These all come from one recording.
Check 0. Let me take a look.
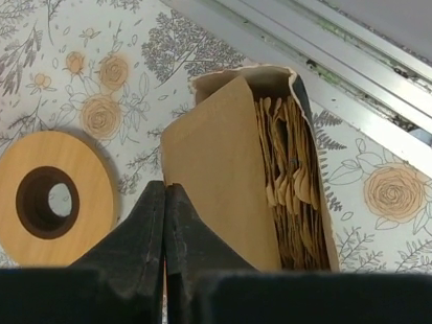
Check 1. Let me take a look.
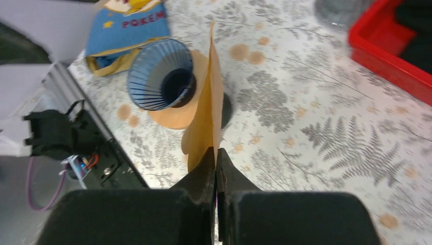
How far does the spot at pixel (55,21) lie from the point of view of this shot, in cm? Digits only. 57.8
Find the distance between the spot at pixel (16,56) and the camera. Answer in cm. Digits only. 14.3
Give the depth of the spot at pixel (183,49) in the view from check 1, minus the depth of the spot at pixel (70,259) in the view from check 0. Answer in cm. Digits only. -8.7
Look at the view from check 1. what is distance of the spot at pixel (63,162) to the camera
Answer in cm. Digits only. 55.7
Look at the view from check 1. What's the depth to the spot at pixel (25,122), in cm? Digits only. 39.0
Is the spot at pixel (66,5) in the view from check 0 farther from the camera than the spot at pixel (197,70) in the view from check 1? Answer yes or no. Yes
